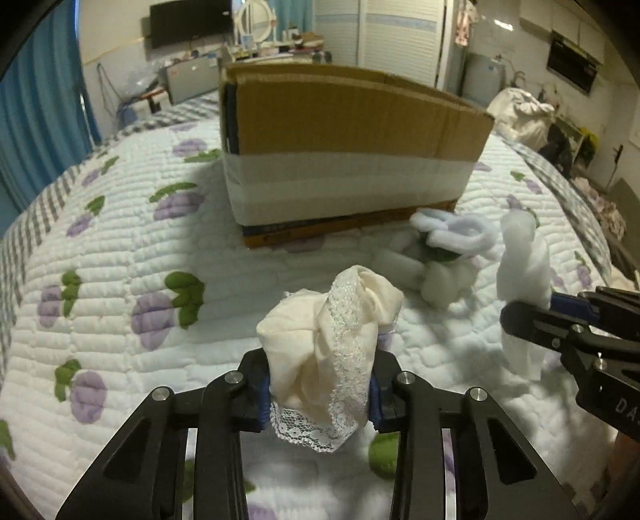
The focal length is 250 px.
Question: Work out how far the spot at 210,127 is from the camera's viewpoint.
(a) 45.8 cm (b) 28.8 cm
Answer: b

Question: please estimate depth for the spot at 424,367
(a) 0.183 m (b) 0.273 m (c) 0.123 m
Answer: c

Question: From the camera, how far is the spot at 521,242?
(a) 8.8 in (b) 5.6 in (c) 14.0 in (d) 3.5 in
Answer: d

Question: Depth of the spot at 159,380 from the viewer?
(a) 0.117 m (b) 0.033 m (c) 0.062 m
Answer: a

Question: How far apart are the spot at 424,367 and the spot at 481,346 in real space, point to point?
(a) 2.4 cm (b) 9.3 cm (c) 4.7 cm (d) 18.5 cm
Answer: c

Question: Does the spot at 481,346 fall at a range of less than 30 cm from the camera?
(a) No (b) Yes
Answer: b

